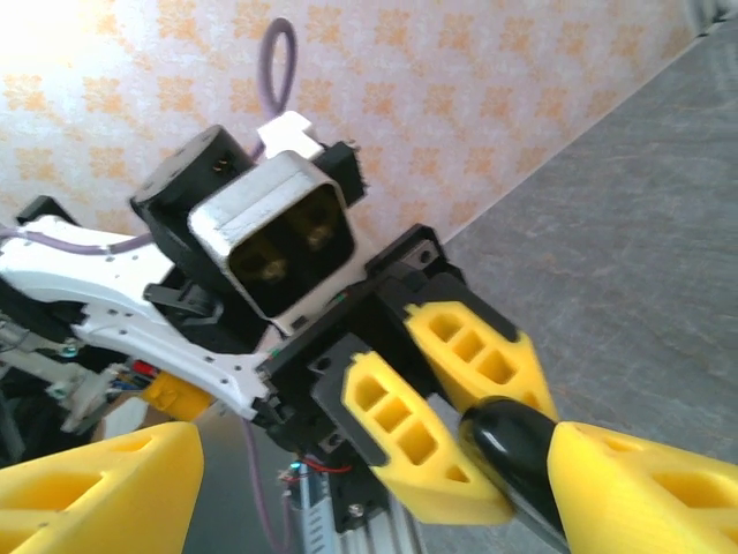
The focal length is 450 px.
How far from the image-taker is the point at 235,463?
0.66m

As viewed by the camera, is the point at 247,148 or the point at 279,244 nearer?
the point at 279,244

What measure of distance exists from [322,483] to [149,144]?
0.51 m

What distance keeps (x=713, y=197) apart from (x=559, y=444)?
0.49 meters

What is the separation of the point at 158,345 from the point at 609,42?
29.96 inches

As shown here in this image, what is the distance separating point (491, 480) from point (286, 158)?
112 mm

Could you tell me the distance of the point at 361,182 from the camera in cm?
16.1

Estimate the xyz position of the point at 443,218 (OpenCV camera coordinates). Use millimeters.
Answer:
(122, -95, 788)

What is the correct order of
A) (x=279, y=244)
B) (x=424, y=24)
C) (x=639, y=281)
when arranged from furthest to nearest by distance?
(x=424, y=24)
(x=639, y=281)
(x=279, y=244)

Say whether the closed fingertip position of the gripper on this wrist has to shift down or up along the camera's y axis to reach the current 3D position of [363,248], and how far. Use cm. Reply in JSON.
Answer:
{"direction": "up", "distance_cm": 4.6}

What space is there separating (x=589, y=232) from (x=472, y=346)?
0.45 metres

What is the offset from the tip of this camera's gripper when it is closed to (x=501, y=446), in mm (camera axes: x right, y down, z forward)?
(33, 10, 23)

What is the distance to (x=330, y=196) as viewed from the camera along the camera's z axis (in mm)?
139

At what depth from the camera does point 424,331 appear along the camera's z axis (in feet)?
0.52

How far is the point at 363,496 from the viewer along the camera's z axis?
48.1 centimetres

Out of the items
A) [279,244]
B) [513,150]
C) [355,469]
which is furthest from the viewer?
[513,150]

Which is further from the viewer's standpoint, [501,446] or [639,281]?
[639,281]

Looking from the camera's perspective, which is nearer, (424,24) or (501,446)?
(501,446)

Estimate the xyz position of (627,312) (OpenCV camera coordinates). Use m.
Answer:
(0.246, 0.038, 0.434)

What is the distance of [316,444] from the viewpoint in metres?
0.19

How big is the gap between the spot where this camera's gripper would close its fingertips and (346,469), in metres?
0.46

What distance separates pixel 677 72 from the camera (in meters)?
0.62

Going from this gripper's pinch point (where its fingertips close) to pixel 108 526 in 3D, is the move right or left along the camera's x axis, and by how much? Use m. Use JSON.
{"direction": "left", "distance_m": 0.038}

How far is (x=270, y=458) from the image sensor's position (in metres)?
0.65

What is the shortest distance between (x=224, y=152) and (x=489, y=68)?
588 mm

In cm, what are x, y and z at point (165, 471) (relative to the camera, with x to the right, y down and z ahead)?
(-3.7, 3.5, 7.9)

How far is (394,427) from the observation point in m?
0.15
